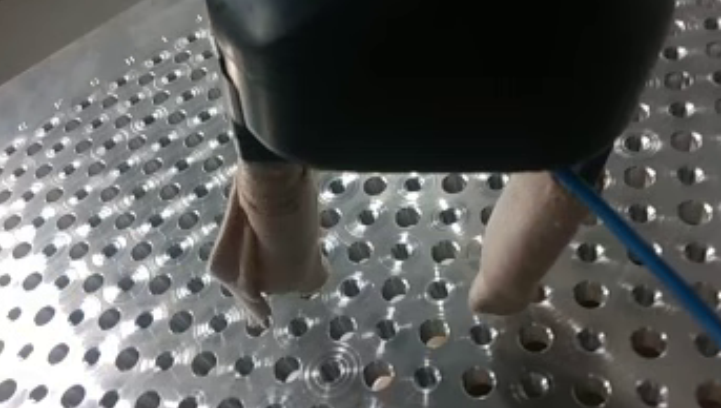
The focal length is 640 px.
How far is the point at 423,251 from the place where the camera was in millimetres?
201

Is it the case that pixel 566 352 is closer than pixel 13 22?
Yes

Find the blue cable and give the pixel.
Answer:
(692, 310)

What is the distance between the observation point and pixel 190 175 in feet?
0.841

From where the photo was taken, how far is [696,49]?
225 mm

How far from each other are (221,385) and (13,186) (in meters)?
0.157

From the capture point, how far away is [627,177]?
19.9cm

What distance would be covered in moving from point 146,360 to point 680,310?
6.26 inches

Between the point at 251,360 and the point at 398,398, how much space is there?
0.160ft

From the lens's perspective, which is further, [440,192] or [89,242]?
[89,242]

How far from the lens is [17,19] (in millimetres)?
2067

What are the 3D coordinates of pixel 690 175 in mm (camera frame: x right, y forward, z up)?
(100, 194, 9)

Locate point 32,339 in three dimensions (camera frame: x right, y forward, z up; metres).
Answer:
(-0.115, 0.224, -0.047)

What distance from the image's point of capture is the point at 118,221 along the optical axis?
0.826 ft

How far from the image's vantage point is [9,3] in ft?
7.147

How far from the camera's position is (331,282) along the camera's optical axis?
0.203 metres

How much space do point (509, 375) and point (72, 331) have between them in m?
0.149

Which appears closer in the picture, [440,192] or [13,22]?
[440,192]
